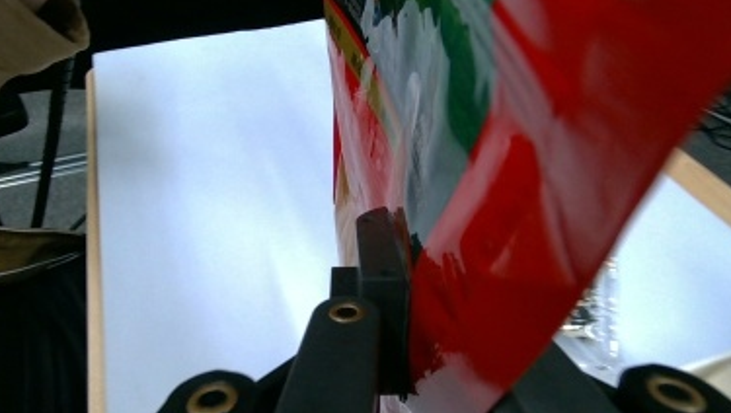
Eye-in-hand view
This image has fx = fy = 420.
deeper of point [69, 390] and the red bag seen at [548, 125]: point [69, 390]
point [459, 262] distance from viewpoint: 63 mm
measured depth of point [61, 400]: 298 mm
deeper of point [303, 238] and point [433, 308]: point [303, 238]
